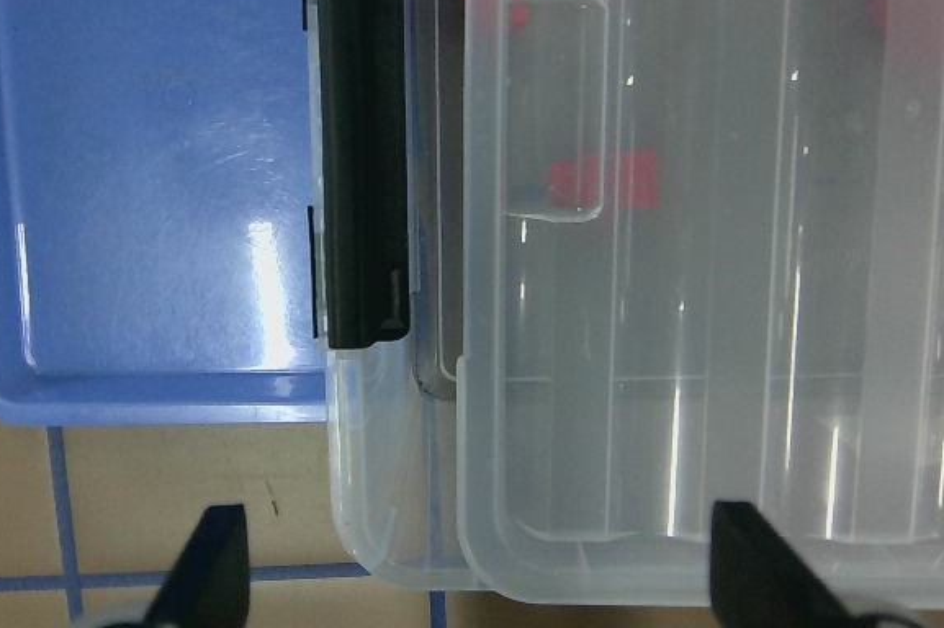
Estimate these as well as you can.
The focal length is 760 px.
Along its own axes, the gripper should go toward the latch at <362, 105> by 3.6cm to the left and 9.4cm up.
The forward offset of the latch at <362, 105> from the gripper's fingertips along the approach axis is 13.7cm.
